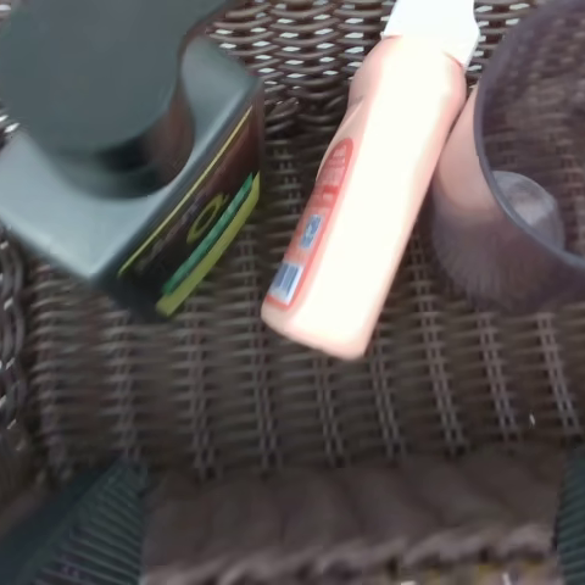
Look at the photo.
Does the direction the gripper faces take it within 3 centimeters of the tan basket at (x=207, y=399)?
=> No
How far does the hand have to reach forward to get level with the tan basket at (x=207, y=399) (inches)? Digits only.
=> 4.2
